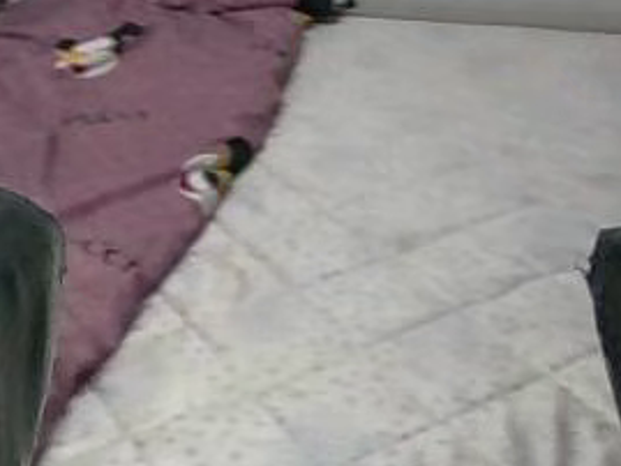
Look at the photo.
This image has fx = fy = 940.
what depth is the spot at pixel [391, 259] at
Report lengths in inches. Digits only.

32.8

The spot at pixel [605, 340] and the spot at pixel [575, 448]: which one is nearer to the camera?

spot at pixel [605, 340]

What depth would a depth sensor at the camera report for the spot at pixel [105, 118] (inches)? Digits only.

39.2

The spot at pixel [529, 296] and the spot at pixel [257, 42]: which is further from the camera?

spot at pixel [257, 42]

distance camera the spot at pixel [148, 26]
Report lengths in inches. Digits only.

46.6

